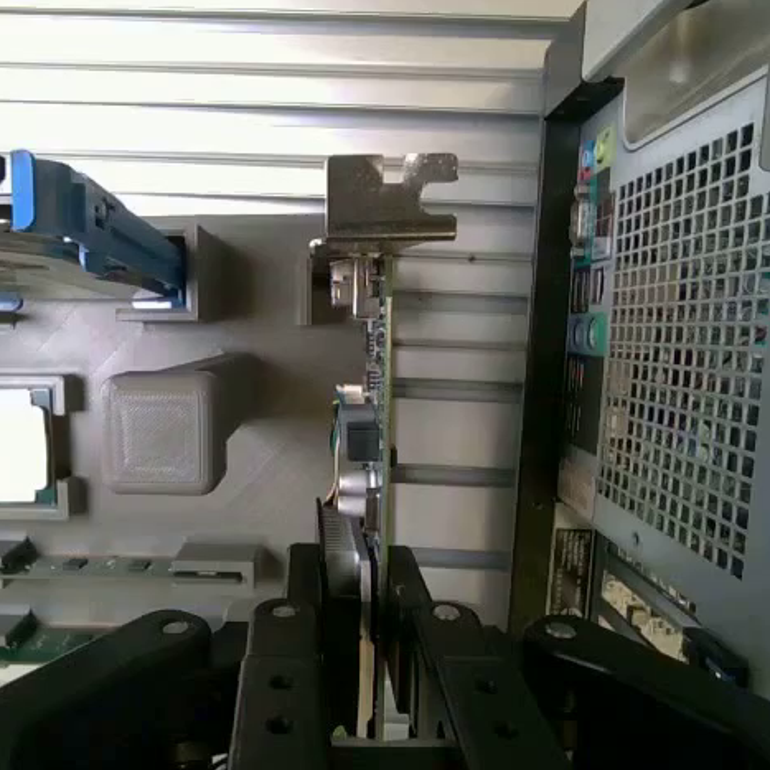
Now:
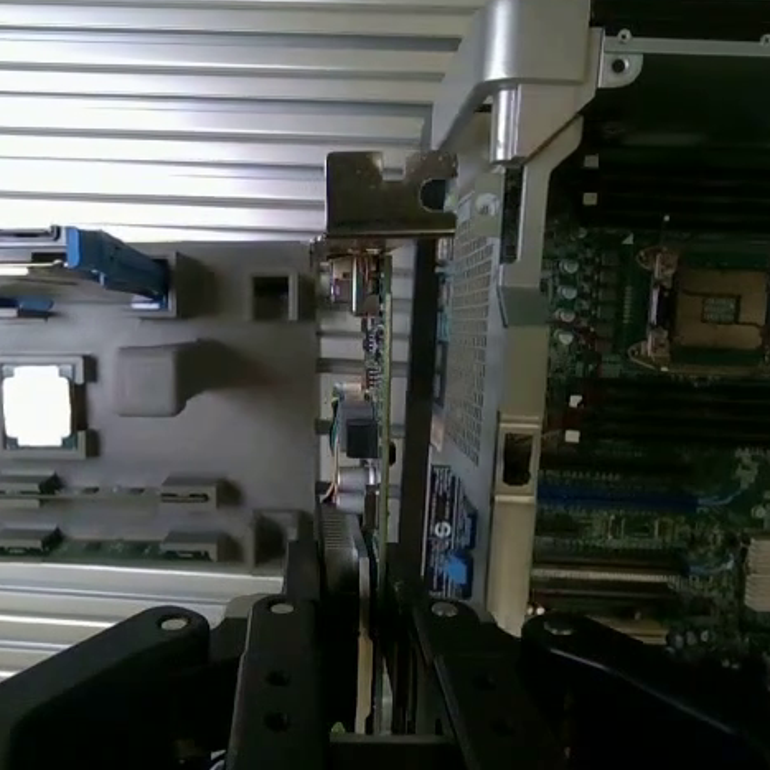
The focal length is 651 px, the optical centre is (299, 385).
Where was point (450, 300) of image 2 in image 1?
[605, 296]
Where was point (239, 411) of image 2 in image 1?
[284, 452]
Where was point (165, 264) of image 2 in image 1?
[183, 244]
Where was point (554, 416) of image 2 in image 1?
hidden
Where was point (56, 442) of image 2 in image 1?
[28, 496]
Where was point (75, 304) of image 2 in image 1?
[53, 302]
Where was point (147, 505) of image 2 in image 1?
[155, 584]
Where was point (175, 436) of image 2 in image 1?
[194, 486]
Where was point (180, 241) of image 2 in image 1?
[203, 215]
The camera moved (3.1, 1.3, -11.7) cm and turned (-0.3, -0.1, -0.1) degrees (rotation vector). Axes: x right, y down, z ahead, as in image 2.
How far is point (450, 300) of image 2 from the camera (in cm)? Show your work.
Same point in image 1: (605, 296)
Lens distortion: small
With the camera's turn undone = (605, 296) rotated by (0.3, 0.1, 0.1) degrees = (607, 293)
Disparity in x = 607 - 450 = 157 px
Pixels from centre = 607 - 299 = 308 px
Depth = (focal length × move right - pixels from centre × move ahead) / disparity = (651 × 3.1 - 308 × (-11.7)) / 157 = (2018.1 - (-3603.6)) / 157 = 5621.7 / 157 = 35.8 cm
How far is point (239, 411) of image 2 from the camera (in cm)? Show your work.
Same point in image 1: (284, 452)
Lens distortion: small
With the camera's turn undone = (284, 452) rotated by (0.3, 0.1, 0.1) degrees = (285, 449)
Disparity in x = 285 - 239 = 46 px
Pixels from centre = 285 - 299 = -14 px
Depth = (focal length × move right - pixels from centre × move ahead) / disparity = (651 × 3.1 - (-14) × (-11.7)) / 46 = (2018.1 - 163.8) / 46 = 1854.3 / 46 = 40.3 cm
